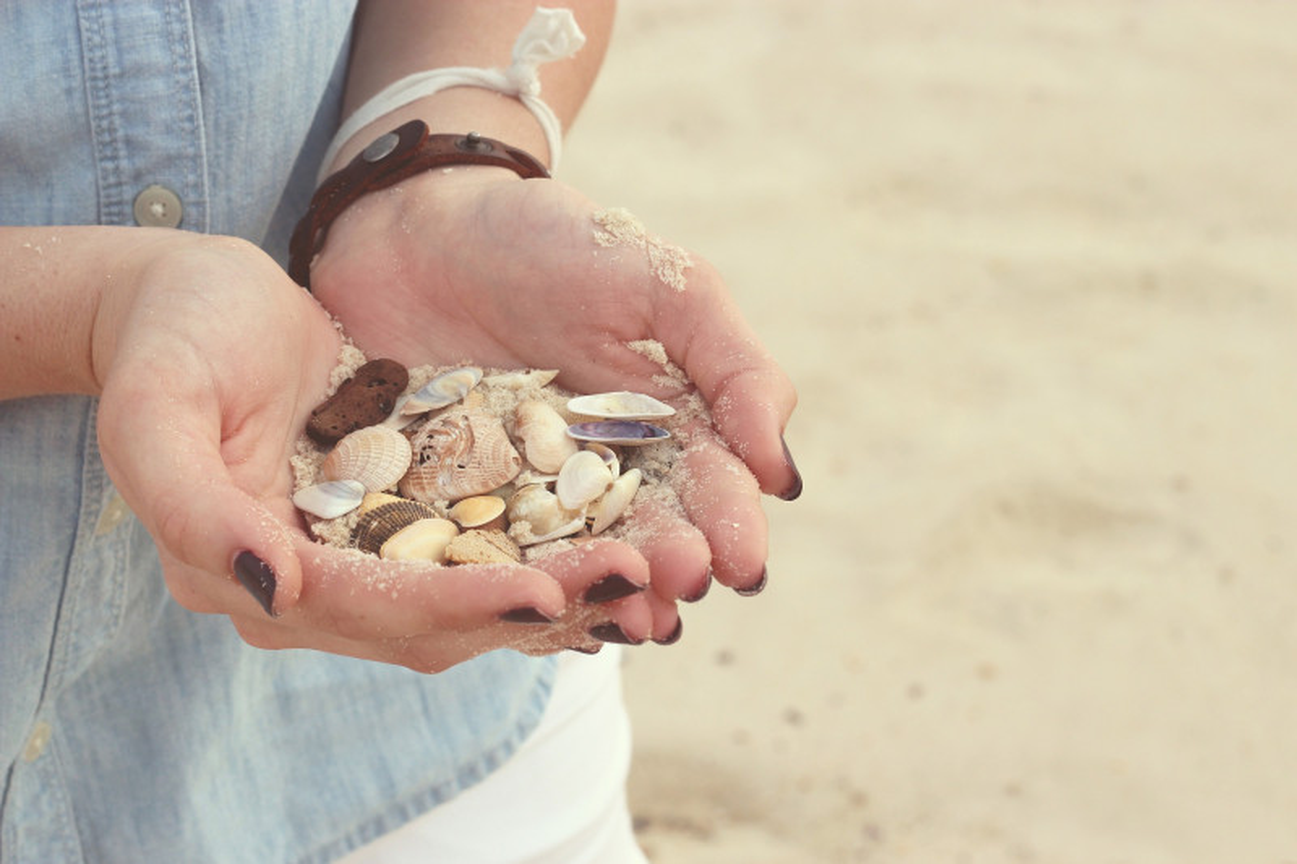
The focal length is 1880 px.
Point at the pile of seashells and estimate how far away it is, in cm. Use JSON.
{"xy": [470, 464], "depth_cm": 51.1}
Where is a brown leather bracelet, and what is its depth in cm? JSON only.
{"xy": [389, 172], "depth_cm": 53.3}
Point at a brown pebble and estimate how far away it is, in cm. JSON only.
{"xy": [359, 402], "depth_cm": 51.1}
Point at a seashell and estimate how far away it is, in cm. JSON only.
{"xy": [459, 457], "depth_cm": 51.3}
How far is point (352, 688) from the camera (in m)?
0.541
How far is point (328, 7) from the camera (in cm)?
50.0
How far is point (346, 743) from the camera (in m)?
0.537
